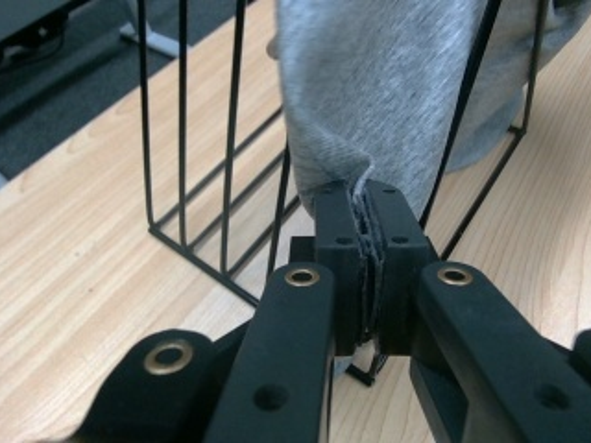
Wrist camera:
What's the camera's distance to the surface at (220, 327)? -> approx. 21 cm
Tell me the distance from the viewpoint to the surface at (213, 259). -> approx. 24 cm
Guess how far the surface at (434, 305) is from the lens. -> approx. 7 cm
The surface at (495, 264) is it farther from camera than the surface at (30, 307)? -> no
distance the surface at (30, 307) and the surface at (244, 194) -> approx. 14 cm
